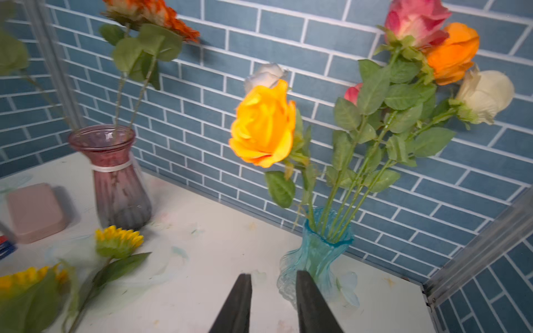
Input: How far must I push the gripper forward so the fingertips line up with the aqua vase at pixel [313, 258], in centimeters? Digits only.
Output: 15.8
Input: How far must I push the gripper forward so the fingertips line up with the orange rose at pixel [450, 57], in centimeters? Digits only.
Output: 24.4
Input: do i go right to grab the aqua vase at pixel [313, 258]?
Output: yep
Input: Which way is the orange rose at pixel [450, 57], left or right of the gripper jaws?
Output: right
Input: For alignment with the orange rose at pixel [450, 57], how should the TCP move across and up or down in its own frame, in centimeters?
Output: 25.3 to the right; 10.7 up
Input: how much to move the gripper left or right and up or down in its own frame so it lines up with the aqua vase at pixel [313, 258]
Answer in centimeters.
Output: 7.2 to the right; 17.0 down
